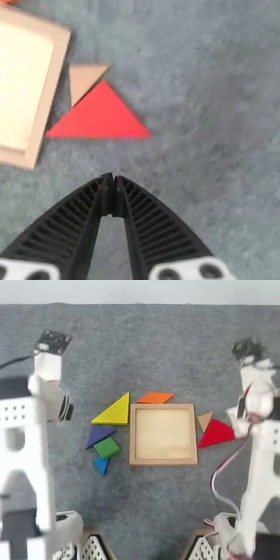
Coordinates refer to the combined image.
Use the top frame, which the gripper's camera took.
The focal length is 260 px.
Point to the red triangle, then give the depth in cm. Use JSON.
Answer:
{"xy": [99, 117], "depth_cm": 23.5}

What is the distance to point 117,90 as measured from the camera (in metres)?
0.244

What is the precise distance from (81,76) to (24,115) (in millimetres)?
60

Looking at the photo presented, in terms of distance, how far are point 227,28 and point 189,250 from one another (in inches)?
9.06

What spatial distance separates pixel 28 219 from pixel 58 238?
17.7 cm

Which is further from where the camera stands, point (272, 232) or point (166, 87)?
point (272, 232)

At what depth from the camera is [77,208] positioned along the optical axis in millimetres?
103

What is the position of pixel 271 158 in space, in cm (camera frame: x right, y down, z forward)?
(13.7, 2.0, 28.0)

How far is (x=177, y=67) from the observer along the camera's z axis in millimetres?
250

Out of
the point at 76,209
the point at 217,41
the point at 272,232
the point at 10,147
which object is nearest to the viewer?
the point at 76,209

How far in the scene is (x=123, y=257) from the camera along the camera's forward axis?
0.263 metres

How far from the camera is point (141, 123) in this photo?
0.823 feet

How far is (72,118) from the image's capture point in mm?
231

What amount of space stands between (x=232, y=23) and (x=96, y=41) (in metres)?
0.129

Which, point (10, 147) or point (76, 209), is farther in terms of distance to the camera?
point (10, 147)

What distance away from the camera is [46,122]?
0.230 meters

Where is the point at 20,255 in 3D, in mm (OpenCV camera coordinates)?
(-36, 35, 79)

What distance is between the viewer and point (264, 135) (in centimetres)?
27.5
